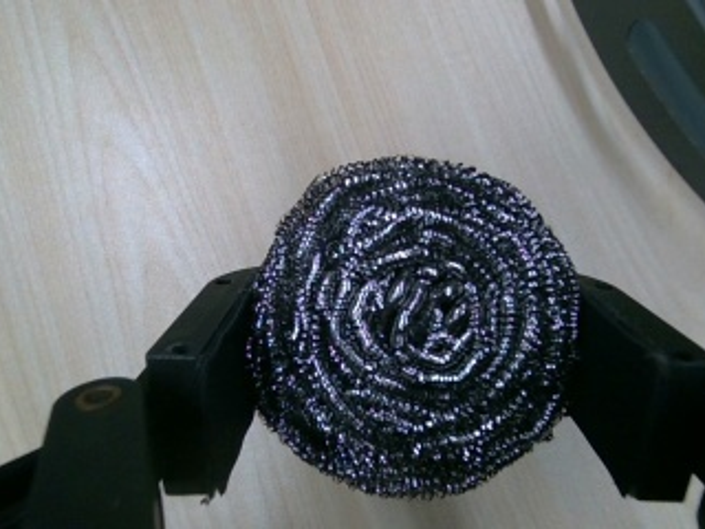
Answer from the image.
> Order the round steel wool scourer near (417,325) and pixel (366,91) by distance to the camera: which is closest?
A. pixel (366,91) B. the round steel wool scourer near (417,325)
B. the round steel wool scourer near (417,325)
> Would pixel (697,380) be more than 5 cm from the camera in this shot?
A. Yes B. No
A. Yes
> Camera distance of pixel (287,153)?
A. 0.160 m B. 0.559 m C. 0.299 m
A. 0.160 m
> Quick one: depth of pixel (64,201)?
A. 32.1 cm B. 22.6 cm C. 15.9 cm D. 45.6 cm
C. 15.9 cm
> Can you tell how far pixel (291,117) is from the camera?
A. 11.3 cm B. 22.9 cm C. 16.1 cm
C. 16.1 cm
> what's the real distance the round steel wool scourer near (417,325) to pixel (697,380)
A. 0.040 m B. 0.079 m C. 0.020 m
A. 0.040 m
